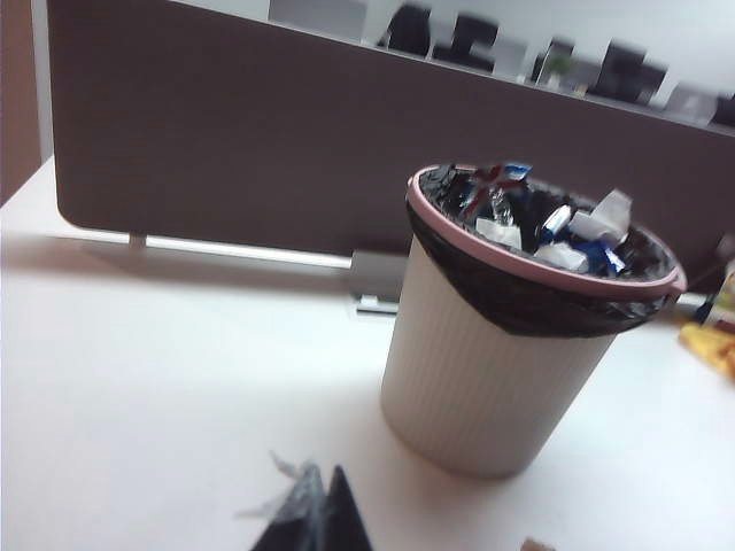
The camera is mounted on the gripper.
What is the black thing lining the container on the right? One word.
Bag

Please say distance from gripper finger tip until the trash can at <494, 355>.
Measured from the fingertips, the trash can at <494, 355> is 373 millimeters away.

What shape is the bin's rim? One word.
Round

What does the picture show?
A light-colored trash can with a pink rim and a black liner, full of litter, stands on a white table in front of a dark divider.

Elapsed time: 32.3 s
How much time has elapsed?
The elapsed time is 32.3 seconds.

